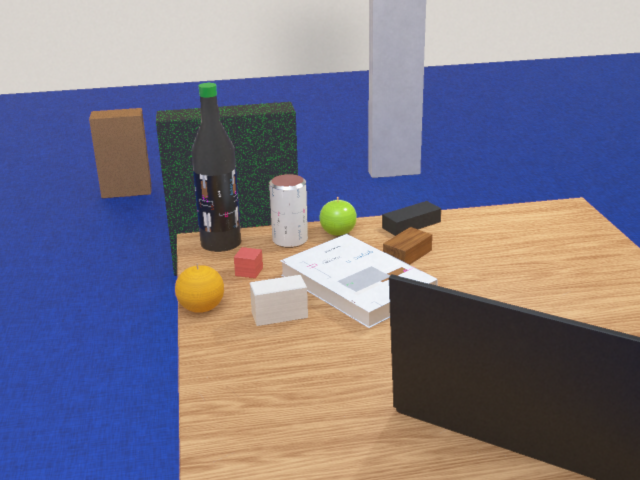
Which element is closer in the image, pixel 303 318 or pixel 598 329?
pixel 598 329

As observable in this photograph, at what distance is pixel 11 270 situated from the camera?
3.33 metres

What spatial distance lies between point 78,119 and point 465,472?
457.5 cm

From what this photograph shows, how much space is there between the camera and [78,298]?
3116 mm

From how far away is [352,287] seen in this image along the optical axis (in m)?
1.30

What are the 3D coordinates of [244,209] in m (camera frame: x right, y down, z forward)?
(-0.295, -0.119, 3.174)

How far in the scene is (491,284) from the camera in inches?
53.47

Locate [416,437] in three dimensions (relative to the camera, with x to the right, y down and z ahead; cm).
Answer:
(12.1, 24.8, 102.1)

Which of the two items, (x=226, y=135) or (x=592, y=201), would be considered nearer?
(x=226, y=135)

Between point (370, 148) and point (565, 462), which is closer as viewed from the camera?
point (565, 462)

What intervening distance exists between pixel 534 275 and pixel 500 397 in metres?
0.47

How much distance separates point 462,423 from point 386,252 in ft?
1.54

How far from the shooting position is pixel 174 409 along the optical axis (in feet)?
8.21

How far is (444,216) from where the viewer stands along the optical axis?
160.0 centimetres

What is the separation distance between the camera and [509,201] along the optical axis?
150.82 inches

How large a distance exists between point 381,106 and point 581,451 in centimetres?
315.3

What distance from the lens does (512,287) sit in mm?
1348
